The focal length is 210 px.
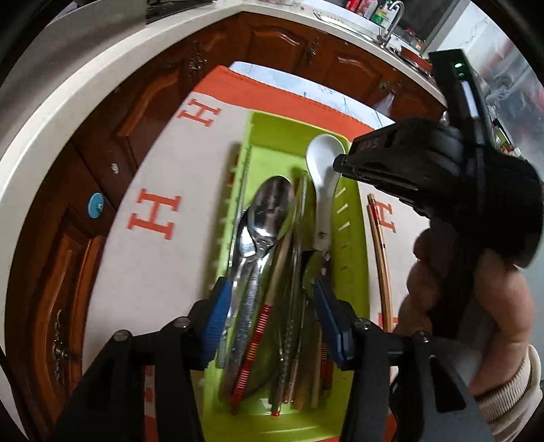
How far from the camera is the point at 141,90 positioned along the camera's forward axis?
256 millimetres

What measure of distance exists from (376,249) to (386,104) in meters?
0.939

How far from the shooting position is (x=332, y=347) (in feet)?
0.245

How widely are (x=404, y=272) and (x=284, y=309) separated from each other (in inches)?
6.76

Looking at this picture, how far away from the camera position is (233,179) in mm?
217

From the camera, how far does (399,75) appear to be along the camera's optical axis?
2.169 feet

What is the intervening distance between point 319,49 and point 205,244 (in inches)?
35.89

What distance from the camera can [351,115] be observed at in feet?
1.207

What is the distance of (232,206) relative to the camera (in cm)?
15.9

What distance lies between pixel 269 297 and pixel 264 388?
3.21 inches

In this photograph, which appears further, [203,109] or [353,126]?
[353,126]

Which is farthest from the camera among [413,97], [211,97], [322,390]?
[413,97]

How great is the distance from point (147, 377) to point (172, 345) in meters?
0.116

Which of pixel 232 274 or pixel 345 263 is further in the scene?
pixel 345 263

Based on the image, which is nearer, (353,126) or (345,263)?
(345,263)

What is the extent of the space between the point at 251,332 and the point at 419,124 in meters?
0.173

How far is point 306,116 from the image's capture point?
0.303 metres

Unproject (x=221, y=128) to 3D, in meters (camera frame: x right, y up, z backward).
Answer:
(-0.063, 0.117, -0.244)

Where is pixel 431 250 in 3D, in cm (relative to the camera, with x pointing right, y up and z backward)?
(8.5, -1.5, -8.9)

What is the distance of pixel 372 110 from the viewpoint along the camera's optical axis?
0.417 m

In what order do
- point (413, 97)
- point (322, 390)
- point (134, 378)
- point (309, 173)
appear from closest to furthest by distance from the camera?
1. point (134, 378)
2. point (322, 390)
3. point (309, 173)
4. point (413, 97)

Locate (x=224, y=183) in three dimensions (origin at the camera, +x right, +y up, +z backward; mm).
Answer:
(-48, 39, -212)

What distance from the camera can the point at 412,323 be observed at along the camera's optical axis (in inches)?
3.41
